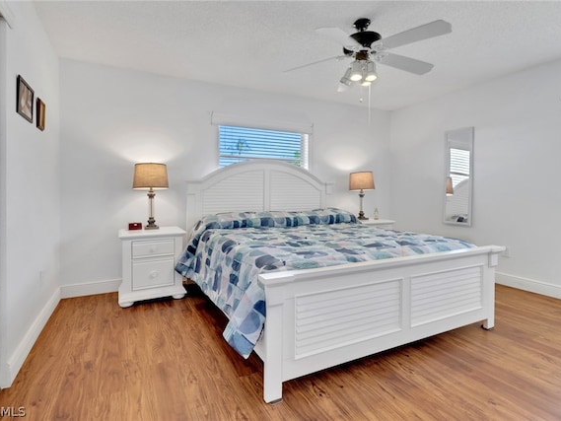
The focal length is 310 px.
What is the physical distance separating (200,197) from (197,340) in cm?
173

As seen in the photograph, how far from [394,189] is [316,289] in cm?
374

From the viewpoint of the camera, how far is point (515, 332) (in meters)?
2.38

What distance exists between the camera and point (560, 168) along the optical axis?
315 cm

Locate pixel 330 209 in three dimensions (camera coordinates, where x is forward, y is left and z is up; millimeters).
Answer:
(3989, -635, 13)

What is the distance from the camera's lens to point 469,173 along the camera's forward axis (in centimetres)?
392

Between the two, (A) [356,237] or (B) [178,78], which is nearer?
(A) [356,237]

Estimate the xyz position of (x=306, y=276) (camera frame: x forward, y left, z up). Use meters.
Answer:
(1.61, -0.13, -0.34)

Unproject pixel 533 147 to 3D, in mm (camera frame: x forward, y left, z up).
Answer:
(3347, -2649, 661)

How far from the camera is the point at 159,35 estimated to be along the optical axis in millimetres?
2575

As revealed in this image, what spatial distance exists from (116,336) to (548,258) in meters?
4.07

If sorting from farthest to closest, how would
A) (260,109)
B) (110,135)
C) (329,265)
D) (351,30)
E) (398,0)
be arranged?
(260,109)
(110,135)
(351,30)
(398,0)
(329,265)

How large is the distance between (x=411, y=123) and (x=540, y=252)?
2.32 meters

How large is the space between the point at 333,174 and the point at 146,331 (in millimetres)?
3154

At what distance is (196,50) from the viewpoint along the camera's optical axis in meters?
2.84

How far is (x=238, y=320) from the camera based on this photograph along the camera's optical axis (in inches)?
65.3

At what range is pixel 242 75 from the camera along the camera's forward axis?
3.43 m

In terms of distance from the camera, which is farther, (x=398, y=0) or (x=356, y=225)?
(x=356, y=225)

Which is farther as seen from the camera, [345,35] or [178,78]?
[178,78]

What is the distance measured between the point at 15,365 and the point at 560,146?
4.71 metres

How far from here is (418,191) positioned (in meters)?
4.59

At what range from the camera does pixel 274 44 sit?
274 centimetres

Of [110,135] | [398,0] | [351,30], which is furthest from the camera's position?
[110,135]
